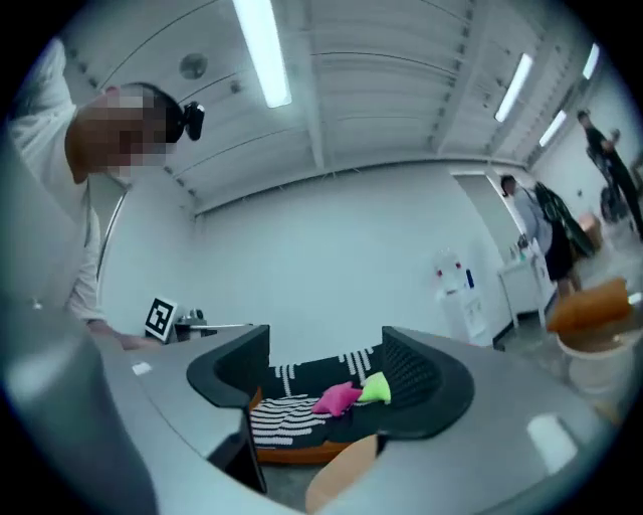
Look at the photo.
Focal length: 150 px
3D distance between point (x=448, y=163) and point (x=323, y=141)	7.6 feet
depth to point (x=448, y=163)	6.6 feet
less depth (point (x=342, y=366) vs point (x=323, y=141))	Point (x=342, y=366)
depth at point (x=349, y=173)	6.5 feet
